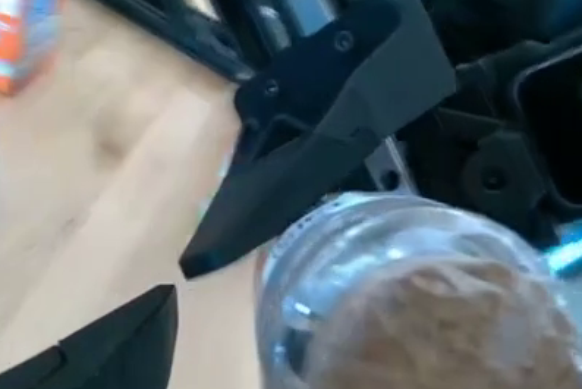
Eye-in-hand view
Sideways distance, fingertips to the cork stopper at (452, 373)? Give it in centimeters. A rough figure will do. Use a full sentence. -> Lining my fingers up with the cork stopper at (452, 373) takes a sideways move of 1 centimeter to the right.
